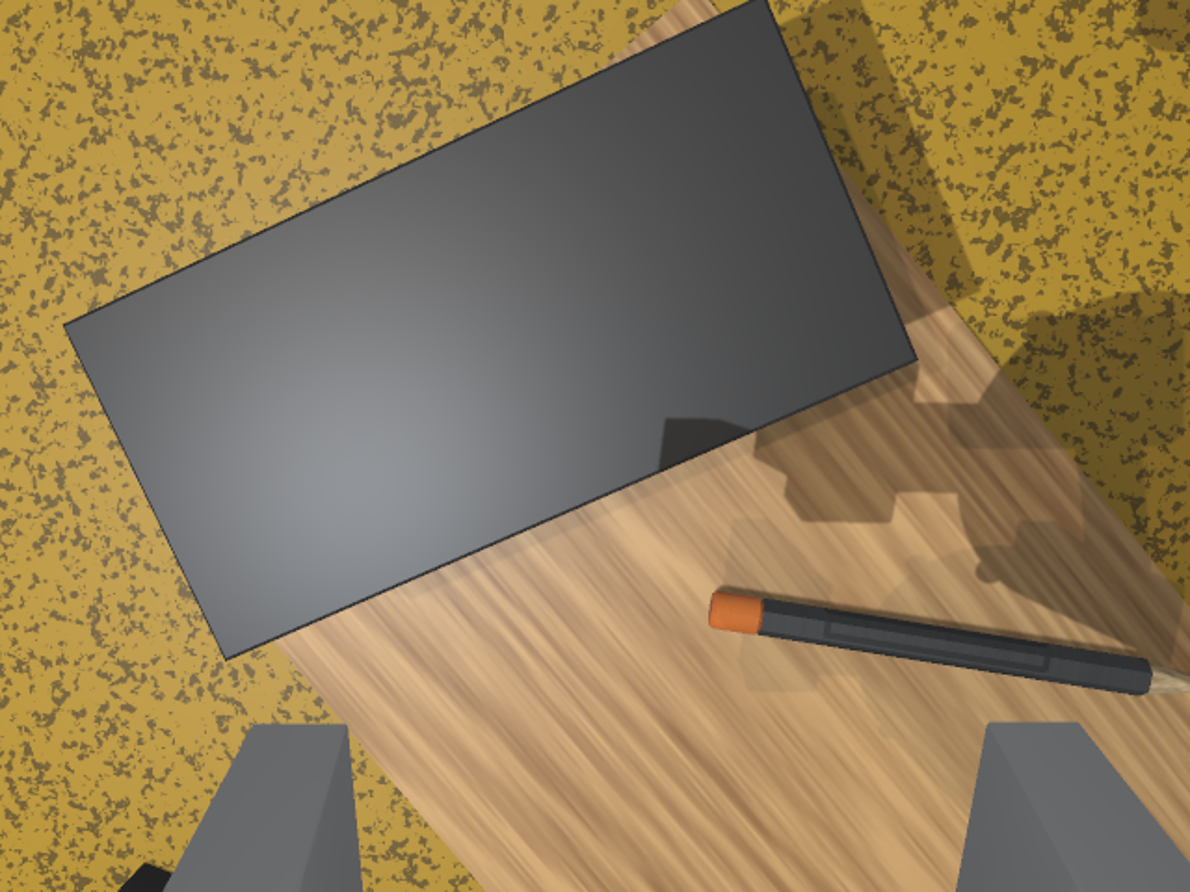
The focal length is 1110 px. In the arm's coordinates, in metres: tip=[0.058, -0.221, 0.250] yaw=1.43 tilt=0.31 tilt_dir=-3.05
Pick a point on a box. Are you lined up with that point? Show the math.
Box: at (495, 331)
Spot straight below the gripper: (655, 505)
Offset right in the picture ≈ -0.033 m
Offset up in the picture ≈ 0.048 m
Picture right, in the arm's axes = (cos(yaw), sin(yaw)) = (cos(1.43), sin(1.43)) = (0.140, 0.990)
Picture up, in the arm's axes = (-sin(yaw), cos(yaw)) = (-0.990, 0.140)
Move = offset right × picture right + offset up × picture up = -0.033 × (0.140, 0.990) + 0.048 × (-0.990, 0.140) = (-0.052, -0.026) m
Target = tip + move = (0.058, -0.221) + (-0.052, -0.026) = (0.006, -0.247) m
Length of the move = √((-0.052)² + (-0.026)²) = 0.058 m
Lined up (within 0.02 m)? 0.058 ≥ 0.02, so no
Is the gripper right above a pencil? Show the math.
Pencil: at (941, 645)
Spot straight below the gripper: (655, 505)
Offset right in the picture ≈ 0.078 m
Offset up in the picture ≈ -0.035 m
Picture right, in the arm's axes = (cos(yaw), sin(yaw)) = (cos(1.43), sin(1.43)) = (0.140, 0.990)
Picture up, in the arm's axes = (-sin(yaw), cos(yaw)) = (-0.990, 0.140)
Move = offset right × picture right + offset up × picture up = 0.078 × (0.140, 0.990) + (-0.035) × (-0.990, 0.140) = (0.046, 0.072) m
Target = tip + move = (0.058, -0.221) + (0.046, 0.072) = (0.104, -0.149) m
Length of the move = √(0.046² + 0.072²) = 0.085 m
Lined up (within 0.02 m)? 0.085 ≥ 0.02, so no
